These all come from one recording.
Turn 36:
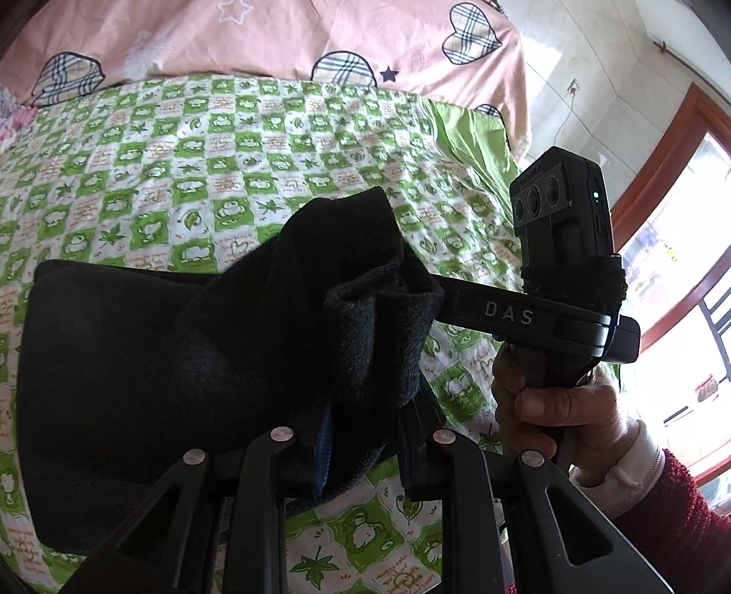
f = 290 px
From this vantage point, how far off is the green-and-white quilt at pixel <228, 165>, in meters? 0.297 m
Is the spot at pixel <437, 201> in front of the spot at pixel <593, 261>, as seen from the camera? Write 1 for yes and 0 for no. 0
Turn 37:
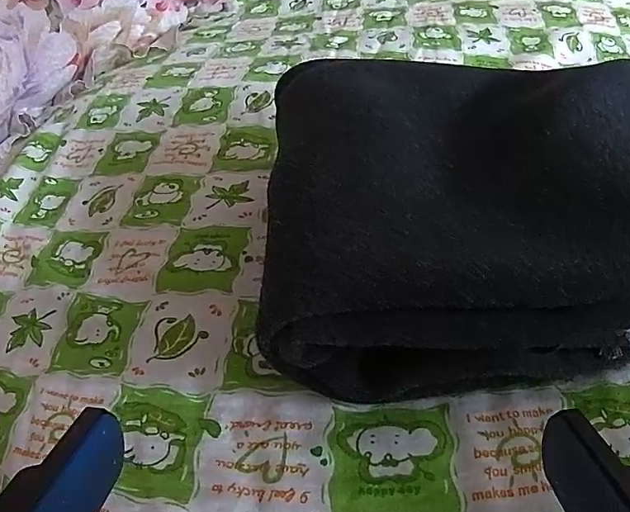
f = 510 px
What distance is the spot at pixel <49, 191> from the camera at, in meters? 0.290 m
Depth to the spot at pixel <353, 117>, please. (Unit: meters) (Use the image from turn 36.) 0.445 m
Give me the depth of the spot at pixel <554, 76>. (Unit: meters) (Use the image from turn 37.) 0.193 m
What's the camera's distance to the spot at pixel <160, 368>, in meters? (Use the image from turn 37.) 0.185 m
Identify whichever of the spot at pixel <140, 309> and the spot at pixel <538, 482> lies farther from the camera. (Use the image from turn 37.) the spot at pixel <140, 309>
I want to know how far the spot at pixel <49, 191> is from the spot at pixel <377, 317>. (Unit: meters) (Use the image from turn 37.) 0.250 m
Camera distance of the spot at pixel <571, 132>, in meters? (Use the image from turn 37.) 0.165 m
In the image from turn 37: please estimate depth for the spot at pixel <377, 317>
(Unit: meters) 0.132 m
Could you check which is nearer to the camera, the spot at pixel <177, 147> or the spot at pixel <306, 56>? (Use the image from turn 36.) the spot at pixel <177, 147>
